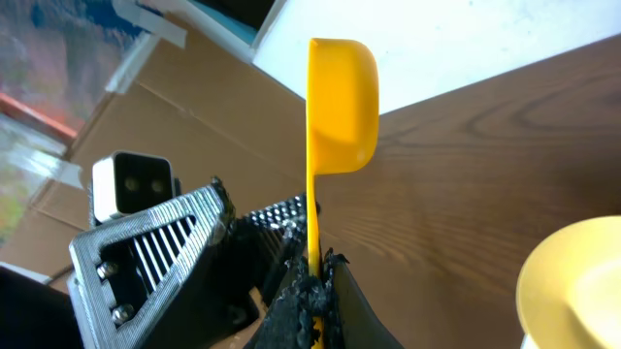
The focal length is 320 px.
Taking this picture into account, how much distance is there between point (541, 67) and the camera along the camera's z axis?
45.3cm

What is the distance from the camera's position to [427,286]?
1.394 ft

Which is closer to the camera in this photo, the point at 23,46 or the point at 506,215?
the point at 506,215

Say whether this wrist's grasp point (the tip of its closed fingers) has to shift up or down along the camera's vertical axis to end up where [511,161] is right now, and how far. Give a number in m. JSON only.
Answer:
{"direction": "up", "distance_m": 0.050}

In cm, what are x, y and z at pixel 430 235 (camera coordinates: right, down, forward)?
(18.4, 9.3, 46.9)

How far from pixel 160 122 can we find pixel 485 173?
2.461ft

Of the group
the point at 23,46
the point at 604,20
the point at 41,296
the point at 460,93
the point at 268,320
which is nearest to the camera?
the point at 268,320

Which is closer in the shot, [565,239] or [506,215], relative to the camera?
[565,239]

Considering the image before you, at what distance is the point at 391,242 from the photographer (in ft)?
1.751

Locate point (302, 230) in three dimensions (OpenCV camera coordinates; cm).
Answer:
(-0.3, 3.5, 19.4)

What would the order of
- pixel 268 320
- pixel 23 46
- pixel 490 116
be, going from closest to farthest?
1. pixel 268 320
2. pixel 490 116
3. pixel 23 46

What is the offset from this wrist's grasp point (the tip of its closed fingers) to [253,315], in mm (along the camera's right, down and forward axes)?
(-35, 59, 111)

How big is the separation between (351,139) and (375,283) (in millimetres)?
452

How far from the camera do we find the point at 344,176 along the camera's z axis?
820 millimetres

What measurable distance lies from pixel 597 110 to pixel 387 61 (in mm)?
356

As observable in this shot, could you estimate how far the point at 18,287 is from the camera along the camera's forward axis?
0.604 feet

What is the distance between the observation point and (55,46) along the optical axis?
740mm

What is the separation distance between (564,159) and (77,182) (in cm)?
93.0

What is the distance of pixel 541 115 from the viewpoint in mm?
411

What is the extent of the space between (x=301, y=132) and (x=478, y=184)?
603 mm

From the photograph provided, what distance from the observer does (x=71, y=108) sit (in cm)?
74.8

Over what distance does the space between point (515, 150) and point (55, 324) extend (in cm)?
50.2

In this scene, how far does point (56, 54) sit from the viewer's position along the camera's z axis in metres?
0.740

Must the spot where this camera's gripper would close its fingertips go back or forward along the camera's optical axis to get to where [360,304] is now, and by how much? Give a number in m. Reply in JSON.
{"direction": "back", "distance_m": 0.026}

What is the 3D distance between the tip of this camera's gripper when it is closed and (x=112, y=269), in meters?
0.091

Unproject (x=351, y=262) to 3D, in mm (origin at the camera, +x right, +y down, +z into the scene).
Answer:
(84, 170, 599)
